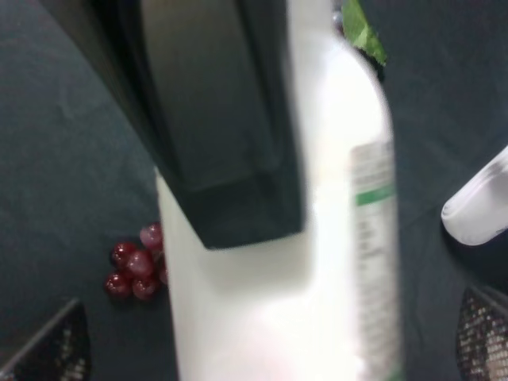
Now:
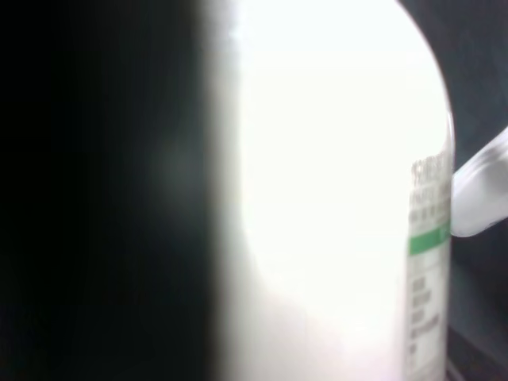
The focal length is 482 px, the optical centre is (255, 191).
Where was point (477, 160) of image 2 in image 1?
[482, 175]
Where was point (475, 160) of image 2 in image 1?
[480, 175]
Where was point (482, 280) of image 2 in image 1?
[491, 285]
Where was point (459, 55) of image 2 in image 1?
[469, 82]
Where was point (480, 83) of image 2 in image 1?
[488, 107]
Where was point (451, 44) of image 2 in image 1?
[461, 71]
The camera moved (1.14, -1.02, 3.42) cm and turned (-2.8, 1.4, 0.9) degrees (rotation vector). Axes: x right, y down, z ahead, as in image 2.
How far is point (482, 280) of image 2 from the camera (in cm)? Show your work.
In image 1: (491, 285)
Lens distortion: small
Corrected for the turn = (491, 285) rotated by (2.8, -1.4, -0.9) degrees = (476, 256)
Parallax in y = 256 - 280 = -24 px
Pixels from centre = 256 - 191 = 65 px
Depth = (focal length · move down - pixels from centre · move ahead) / parallax = (482 · (-1.02) - 65 · 3.42) / (-24) = (-491.64 - 222.3) / (-24) = -713.94 / (-24) = 29.7 cm
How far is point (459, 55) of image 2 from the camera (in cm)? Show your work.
In image 1: (469, 82)
Lens distortion: small
Corrected for the turn = (469, 82) rotated by (2.8, -1.4, -0.9) degrees = (456, 55)
Parallax in x = 456 - 459 = -3 px, too small to triangulate
Depth by eye ≈ 35.5 cm
